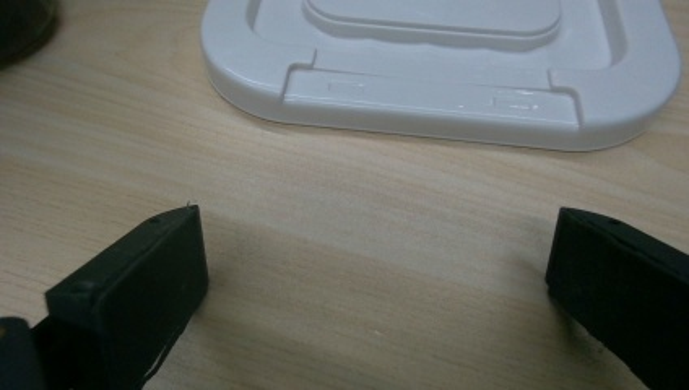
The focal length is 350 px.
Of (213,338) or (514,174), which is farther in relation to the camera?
(514,174)

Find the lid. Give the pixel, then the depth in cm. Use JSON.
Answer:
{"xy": [439, 73], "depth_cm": 12.2}

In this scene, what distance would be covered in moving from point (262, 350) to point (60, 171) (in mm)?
89

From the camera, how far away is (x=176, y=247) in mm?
68

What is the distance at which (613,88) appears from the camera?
0.113 m

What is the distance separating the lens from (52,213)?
0.107 m

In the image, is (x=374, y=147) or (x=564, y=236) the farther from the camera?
(x=374, y=147)

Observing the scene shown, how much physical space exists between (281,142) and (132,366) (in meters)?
0.078

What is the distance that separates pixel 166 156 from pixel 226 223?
3.4 cm

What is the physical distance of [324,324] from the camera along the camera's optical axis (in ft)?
0.302

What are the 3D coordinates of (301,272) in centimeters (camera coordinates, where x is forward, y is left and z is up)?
(9.8, 1.2, -2.2)

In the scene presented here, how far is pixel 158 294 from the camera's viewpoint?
0.062 meters

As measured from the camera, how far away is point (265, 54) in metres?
0.120

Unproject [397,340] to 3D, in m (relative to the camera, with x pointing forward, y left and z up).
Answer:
(0.090, -0.014, -0.037)

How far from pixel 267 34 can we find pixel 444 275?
105 millimetres

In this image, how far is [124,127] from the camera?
12.2cm

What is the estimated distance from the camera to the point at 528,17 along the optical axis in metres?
0.129

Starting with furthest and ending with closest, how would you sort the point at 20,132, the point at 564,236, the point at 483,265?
the point at 20,132 > the point at 483,265 > the point at 564,236
